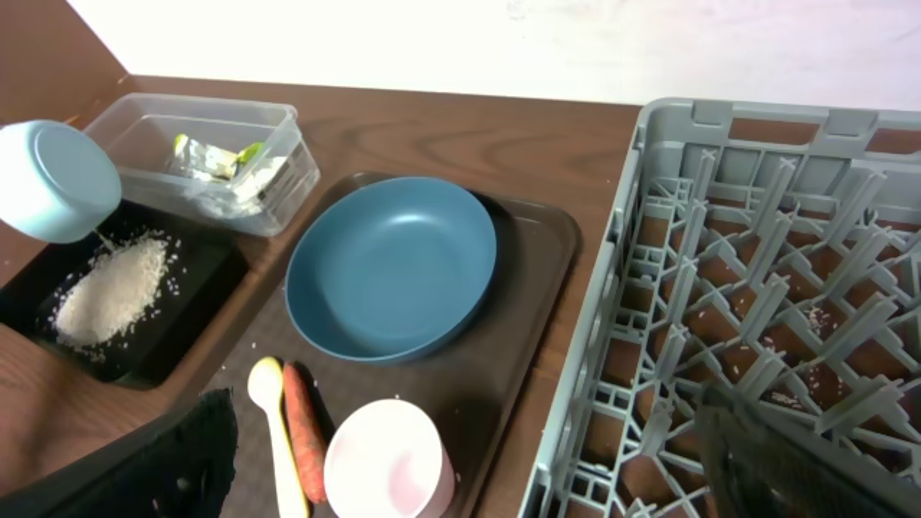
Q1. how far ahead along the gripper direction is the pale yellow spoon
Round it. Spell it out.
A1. twenty-seven centimetres

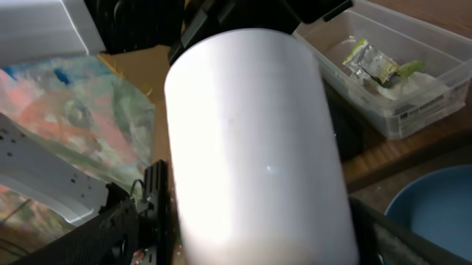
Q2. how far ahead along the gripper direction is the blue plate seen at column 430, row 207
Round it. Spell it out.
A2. fifteen centimetres

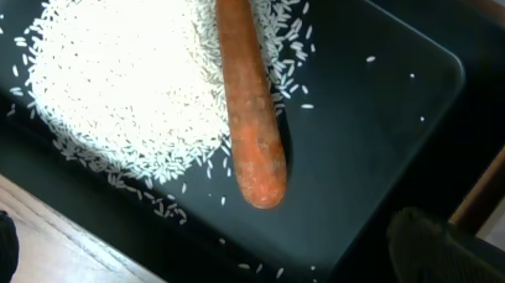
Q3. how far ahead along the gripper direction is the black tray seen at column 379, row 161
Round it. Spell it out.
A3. eleven centimetres

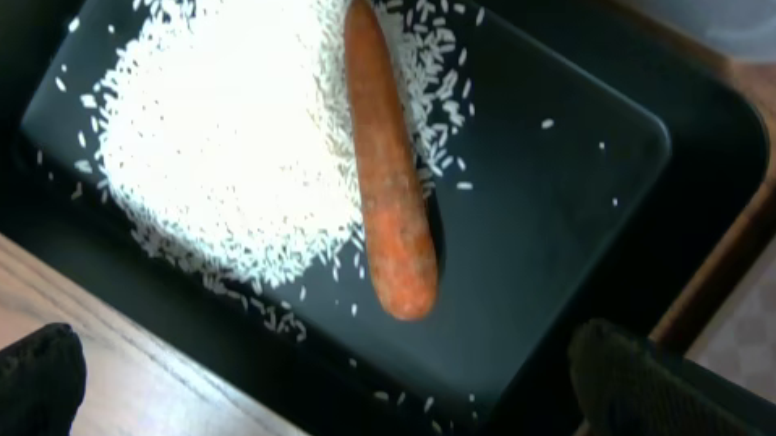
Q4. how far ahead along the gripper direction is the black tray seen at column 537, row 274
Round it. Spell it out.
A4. eleven centimetres

